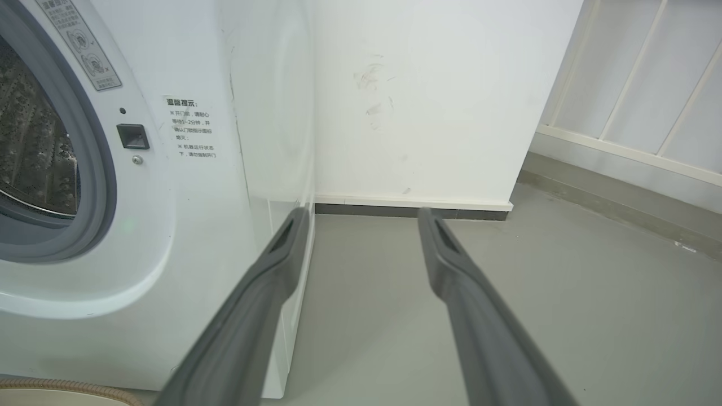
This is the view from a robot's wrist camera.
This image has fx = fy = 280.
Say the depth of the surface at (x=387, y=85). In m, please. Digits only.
0.799
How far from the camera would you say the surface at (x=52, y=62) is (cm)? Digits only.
20.9
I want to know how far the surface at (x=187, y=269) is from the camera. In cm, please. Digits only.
30.1
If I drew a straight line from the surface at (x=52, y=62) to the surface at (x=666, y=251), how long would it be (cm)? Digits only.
155.0
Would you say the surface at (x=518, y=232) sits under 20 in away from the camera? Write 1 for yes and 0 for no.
0
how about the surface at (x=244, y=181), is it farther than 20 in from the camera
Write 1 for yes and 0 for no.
0
